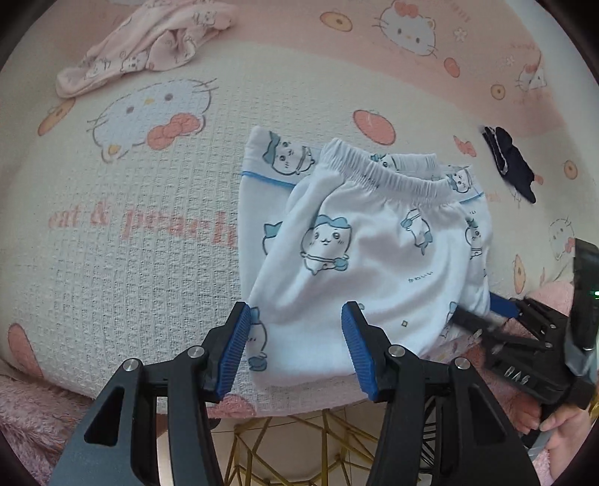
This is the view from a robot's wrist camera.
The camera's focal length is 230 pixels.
How far is the spot at pixel (x=426, y=305) from where the picture was taken?
(A) 9.4 cm
(B) 15.4 cm
(B)
How far is the spot at pixel (x=404, y=356) from where the picture was taken?
(A) 3.7 cm
(B) 14.6 cm
(C) 7.3 cm
(C)
How far is the spot at pixel (x=293, y=328) from where the picture was taken?
(A) 26.6 cm
(B) 13.4 cm
(B)
How far is the spot at pixel (x=215, y=391) from where the picture was taken?
(A) 10.3 cm
(B) 6.3 cm
(B)
How far is the spot at pixel (x=331, y=133) from where the picture was taken?
(A) 19.5 cm
(B) 9.0 cm
(A)
How far is the spot at pixel (x=383, y=289) from where the picture was taken?
(A) 110.8 cm
(B) 29.6 cm
(C) 57.3 cm
(D) 15.3 cm
(D)
What distance separates the spot at pixel (x=328, y=363) from the camera?
(A) 12.9 cm
(B) 19.1 cm
(C) 28.2 cm
(D) 41.6 cm
(A)
